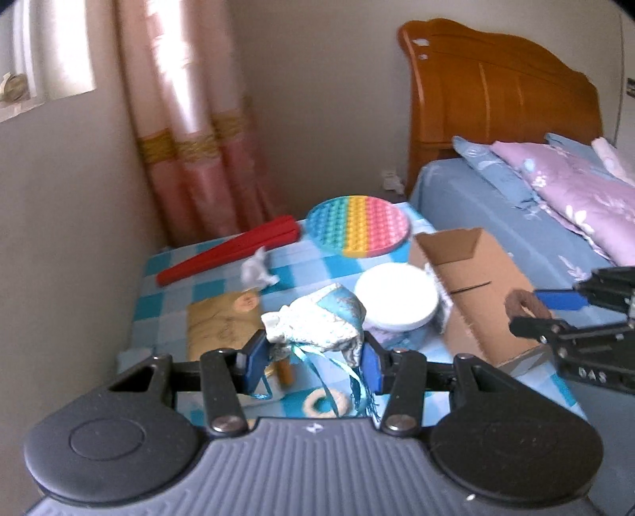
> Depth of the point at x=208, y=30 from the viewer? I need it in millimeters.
425 millimeters.
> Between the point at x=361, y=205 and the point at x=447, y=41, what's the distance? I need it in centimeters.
97.1 centimeters.
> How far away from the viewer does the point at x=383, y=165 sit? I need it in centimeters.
130.2 centimeters.
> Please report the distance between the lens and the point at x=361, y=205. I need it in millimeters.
610 millimeters.
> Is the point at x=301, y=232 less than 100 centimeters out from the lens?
Yes.
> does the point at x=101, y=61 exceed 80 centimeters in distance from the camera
No.
